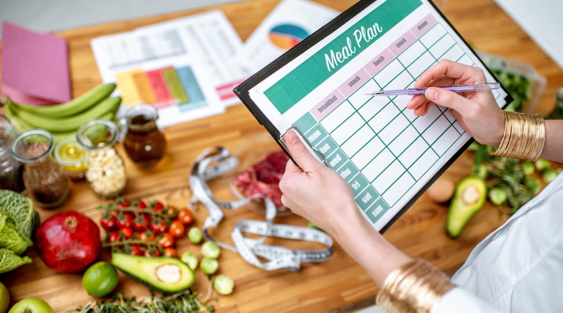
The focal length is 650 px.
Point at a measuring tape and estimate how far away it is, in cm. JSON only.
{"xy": [262, 228], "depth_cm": 90.7}
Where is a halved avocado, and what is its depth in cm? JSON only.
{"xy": [156, 271], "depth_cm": 83.2}
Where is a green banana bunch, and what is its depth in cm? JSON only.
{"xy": [71, 104], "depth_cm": 99.7}
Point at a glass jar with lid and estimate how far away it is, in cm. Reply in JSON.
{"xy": [40, 168], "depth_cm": 86.1}
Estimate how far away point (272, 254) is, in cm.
88.4
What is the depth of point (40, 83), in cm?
102.8
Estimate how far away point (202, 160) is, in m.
0.971
